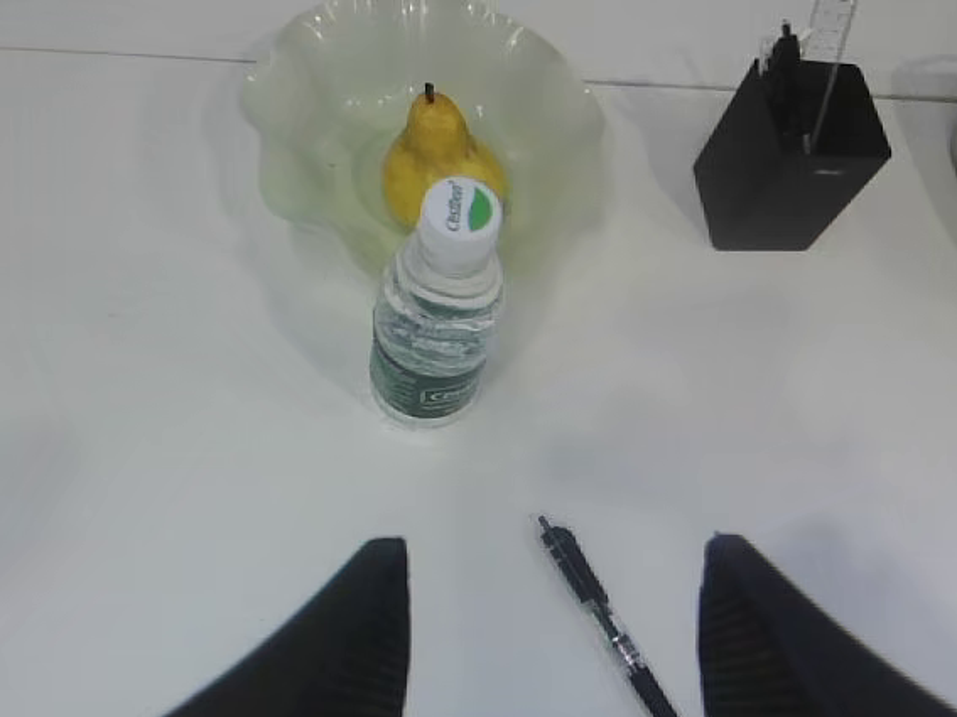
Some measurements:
Is the pen holder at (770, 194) left or right of the gripper, and by how much in inches?
Answer: right by 5.4 inches
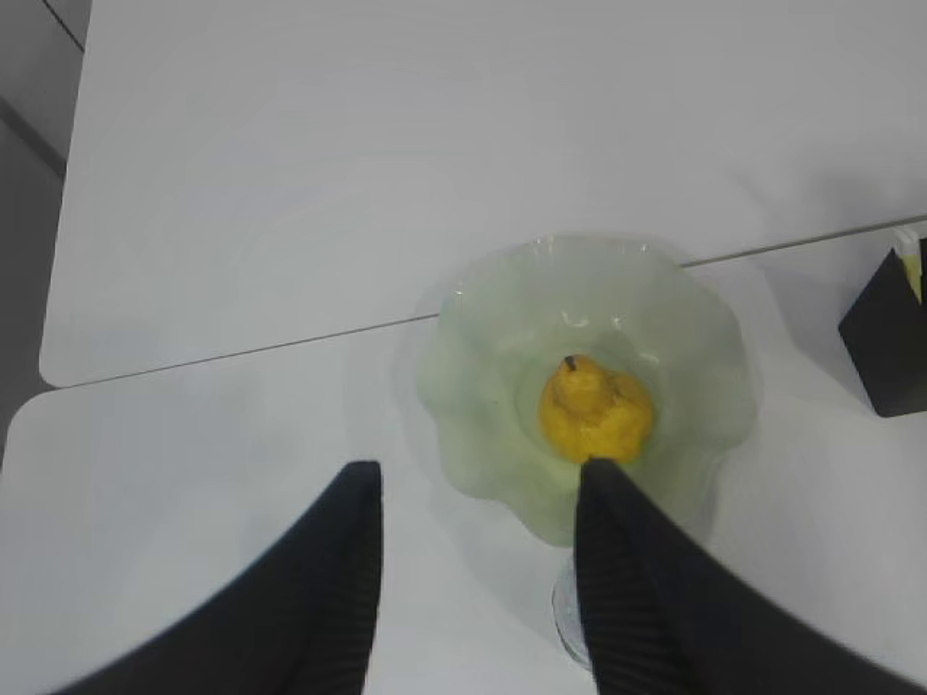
Is the black pen holder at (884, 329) left or right of the gripper, and by how much in inches?
Answer: right by 10.2 inches
